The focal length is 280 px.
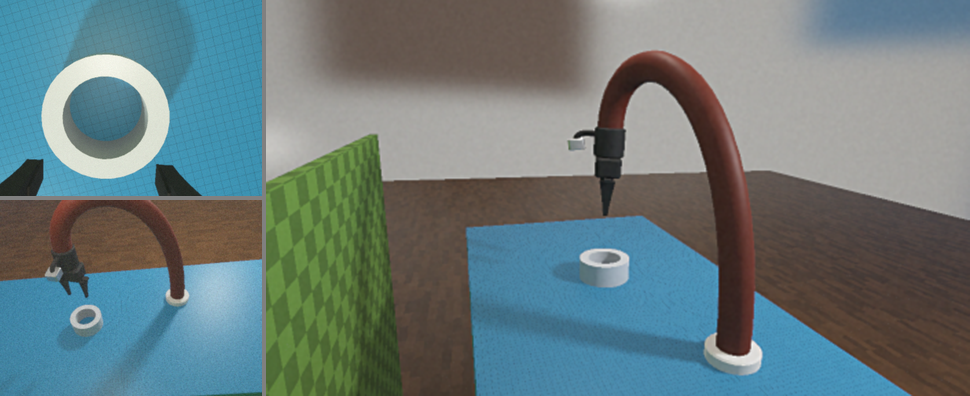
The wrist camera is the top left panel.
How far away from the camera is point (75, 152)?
10.07 inches

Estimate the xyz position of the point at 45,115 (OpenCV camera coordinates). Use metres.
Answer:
(-0.076, 0.015, 0.247)

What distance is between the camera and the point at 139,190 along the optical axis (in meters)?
0.32

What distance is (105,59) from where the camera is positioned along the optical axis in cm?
24.1

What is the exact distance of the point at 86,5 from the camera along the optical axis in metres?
0.28

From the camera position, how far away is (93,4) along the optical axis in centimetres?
27.7

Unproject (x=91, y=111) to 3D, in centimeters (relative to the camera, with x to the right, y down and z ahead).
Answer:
(-4.2, 1.4, 29.9)

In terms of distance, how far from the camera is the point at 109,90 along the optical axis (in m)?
0.30

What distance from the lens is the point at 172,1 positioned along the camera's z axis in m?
0.28

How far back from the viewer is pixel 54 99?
0.24 meters

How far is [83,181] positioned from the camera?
31.3 centimetres

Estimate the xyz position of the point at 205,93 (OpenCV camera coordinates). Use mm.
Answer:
(76, -5, 304)
